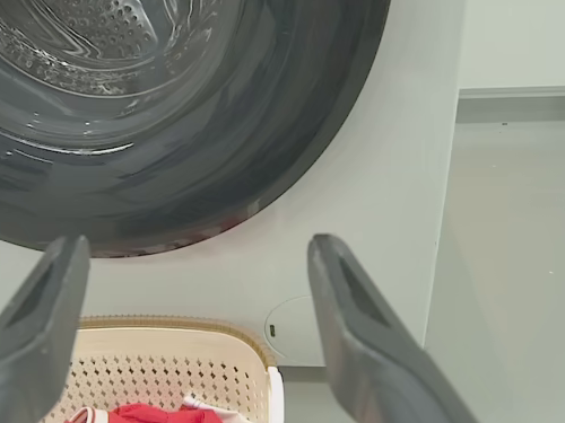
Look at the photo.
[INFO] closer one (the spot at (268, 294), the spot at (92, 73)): The spot at (92, 73)
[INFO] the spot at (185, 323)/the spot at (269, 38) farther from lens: The spot at (185, 323)
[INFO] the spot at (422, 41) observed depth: 18 inches
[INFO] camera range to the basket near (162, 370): 21 inches
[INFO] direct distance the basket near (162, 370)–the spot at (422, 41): 15 inches
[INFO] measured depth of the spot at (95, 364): 21 inches
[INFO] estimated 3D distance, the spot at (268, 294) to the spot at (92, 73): 11 inches
